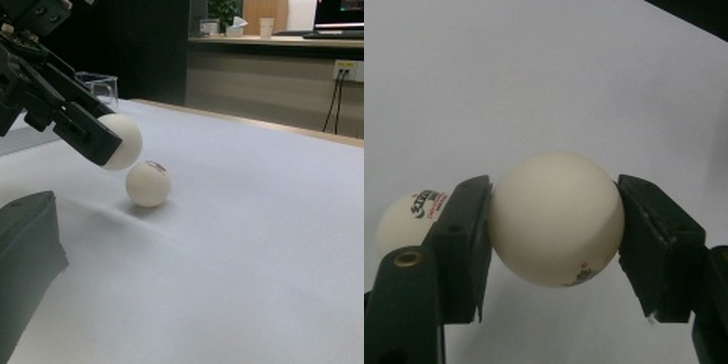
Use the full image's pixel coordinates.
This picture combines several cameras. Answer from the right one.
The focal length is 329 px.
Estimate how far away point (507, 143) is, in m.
0.203
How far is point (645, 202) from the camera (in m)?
0.075
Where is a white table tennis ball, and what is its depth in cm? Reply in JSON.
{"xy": [557, 220], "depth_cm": 6.9}
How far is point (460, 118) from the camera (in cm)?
20.5
